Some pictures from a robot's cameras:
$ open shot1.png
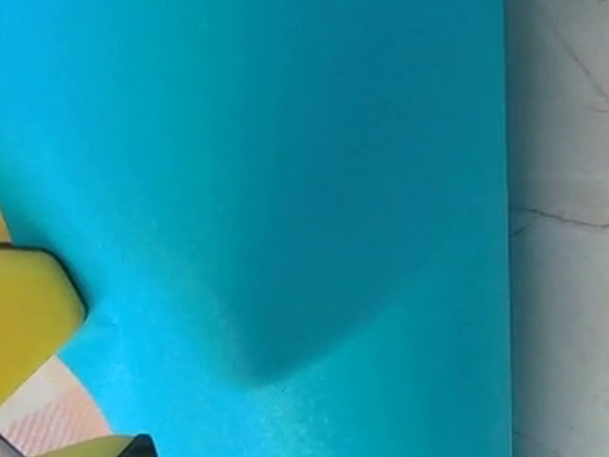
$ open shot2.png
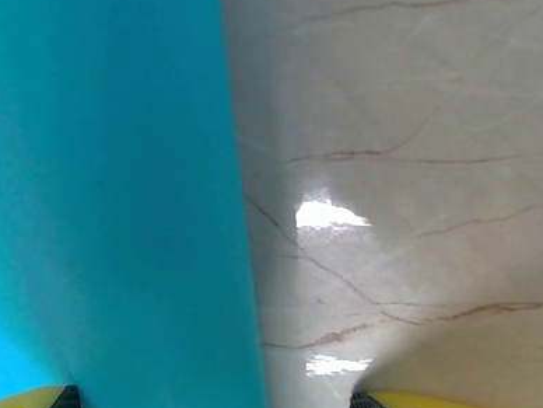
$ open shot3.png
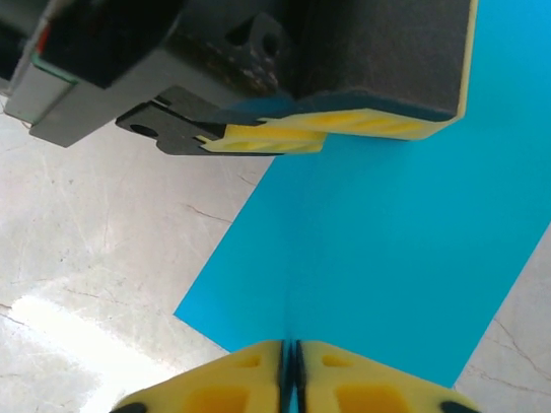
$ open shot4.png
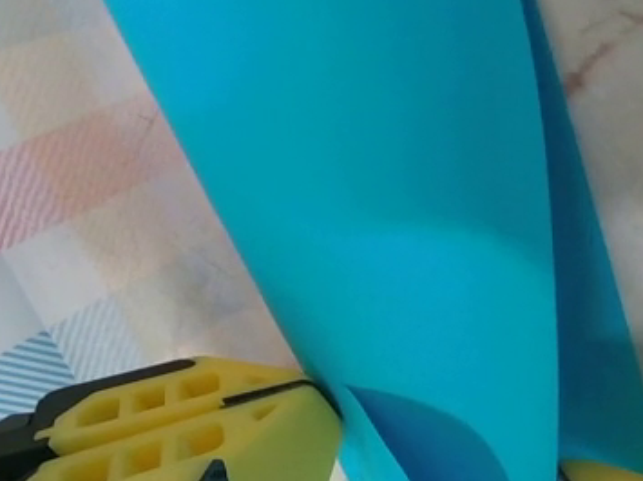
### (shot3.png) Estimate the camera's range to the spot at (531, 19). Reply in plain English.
0.148 m or so.

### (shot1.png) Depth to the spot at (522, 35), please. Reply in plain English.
0.105 m.

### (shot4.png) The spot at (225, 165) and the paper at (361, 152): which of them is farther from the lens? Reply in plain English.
The spot at (225, 165) is further away.

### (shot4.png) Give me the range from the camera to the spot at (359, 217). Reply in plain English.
Around 0.113 m.

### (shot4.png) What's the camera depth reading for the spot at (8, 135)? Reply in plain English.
It's roughly 0.340 m from the lens.

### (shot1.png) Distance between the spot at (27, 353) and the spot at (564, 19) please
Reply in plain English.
~0.102 m

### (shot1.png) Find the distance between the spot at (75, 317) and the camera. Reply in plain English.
About 0.136 m from the camera.

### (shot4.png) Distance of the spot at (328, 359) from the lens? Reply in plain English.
Roughly 0.152 m from the viewpoint.

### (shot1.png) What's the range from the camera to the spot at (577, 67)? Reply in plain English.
The camera is 0.100 m from the spot at (577, 67).

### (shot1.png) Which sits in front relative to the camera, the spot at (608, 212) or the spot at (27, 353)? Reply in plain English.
The spot at (608, 212) is closer.

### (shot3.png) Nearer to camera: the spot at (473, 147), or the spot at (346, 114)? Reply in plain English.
Should be the spot at (346, 114).

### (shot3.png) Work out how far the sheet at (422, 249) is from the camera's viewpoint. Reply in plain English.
Estimated at 0.141 m.

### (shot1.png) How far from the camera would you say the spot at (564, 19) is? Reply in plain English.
The camera is 0.098 m from the spot at (564, 19).

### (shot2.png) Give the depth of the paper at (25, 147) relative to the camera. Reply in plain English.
Looks like 0.074 m.

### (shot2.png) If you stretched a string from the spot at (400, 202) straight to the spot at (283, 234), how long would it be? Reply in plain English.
About 0.017 m.

